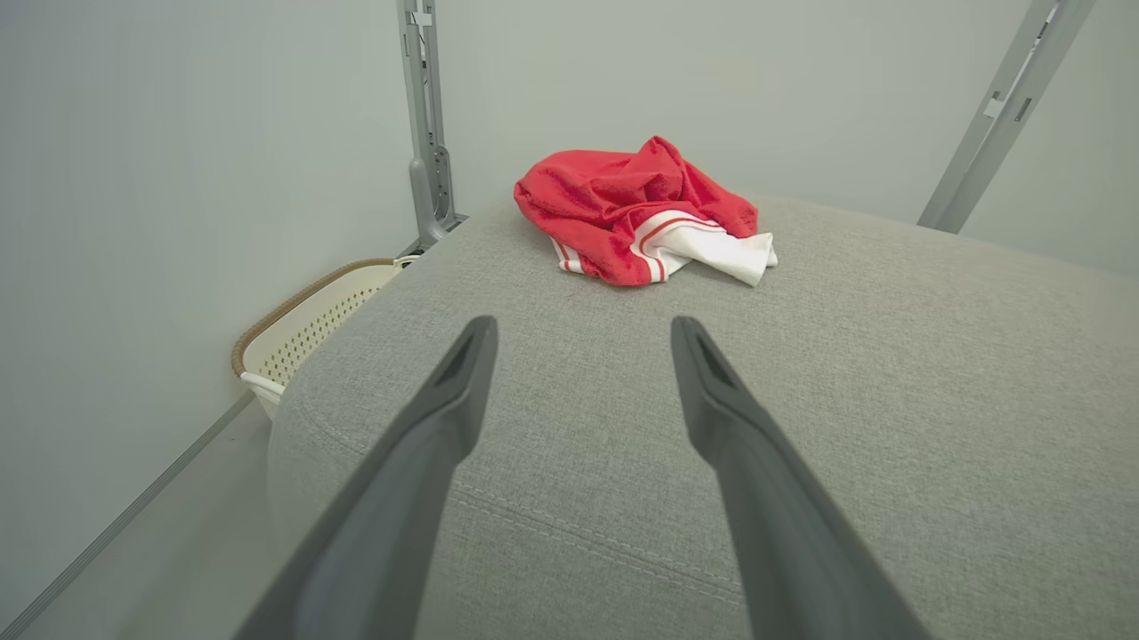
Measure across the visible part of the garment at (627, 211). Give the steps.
Real size ≈ 20.6 cm
Opposite edges: (521, 211), (757, 211)
Size in pixels = 757 − 521 = 236 px
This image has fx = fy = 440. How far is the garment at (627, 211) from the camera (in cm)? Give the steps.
Distance = focal length × real size ÷ size in pixels = 440 × 20.6 ÷ 236 = 38.4 cm
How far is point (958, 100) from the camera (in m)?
0.651
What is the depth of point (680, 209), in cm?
35.7
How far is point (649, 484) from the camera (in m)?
0.223
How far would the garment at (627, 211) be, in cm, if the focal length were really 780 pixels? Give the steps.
Distance = focal length × real size ÷ size in pixels = 780 × 20.6 ÷ 236 = 68.1 cm
